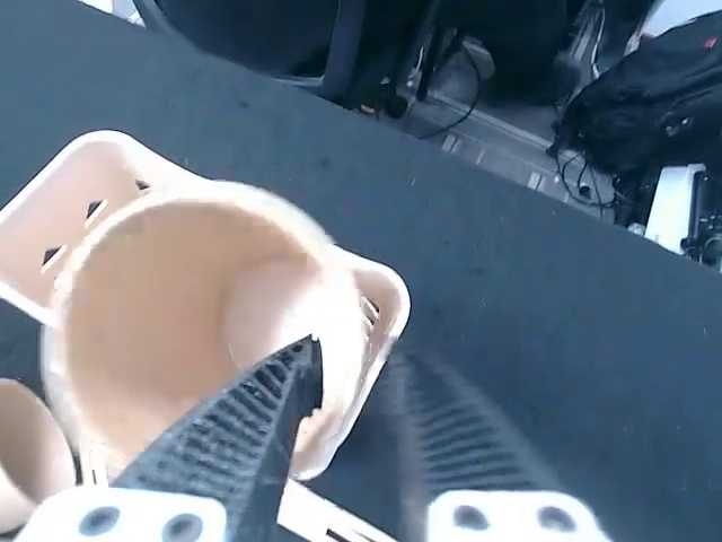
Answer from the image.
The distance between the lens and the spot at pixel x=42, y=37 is 411 mm.
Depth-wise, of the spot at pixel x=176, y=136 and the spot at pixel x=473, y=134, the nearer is the spot at pixel x=176, y=136.
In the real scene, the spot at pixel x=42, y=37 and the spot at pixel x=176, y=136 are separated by 147 mm, point to point.
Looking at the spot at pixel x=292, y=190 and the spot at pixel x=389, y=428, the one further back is the spot at pixel x=292, y=190.
